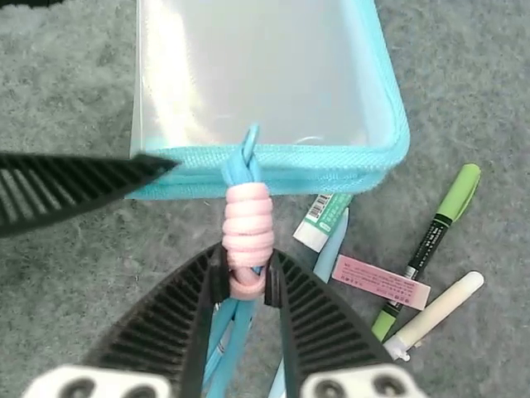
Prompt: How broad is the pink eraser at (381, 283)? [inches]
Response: 0.6 in

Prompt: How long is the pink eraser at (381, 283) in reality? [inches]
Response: 2.3 in

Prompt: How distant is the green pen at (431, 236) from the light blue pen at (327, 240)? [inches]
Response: 2.8 in

